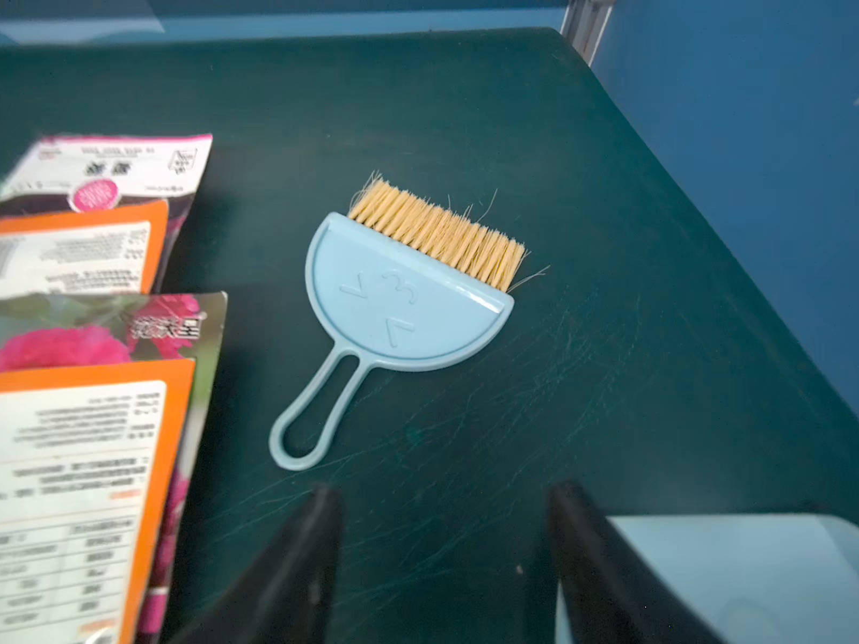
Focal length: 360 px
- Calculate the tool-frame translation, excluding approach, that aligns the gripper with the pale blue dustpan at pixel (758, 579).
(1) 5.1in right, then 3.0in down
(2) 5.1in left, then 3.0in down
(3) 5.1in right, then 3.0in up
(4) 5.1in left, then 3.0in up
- (1)
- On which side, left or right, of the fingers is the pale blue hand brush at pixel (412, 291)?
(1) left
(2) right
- (1)
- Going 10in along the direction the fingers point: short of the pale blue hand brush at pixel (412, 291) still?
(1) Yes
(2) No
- (2)
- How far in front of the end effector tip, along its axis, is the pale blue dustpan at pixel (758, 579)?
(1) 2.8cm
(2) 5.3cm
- (1)
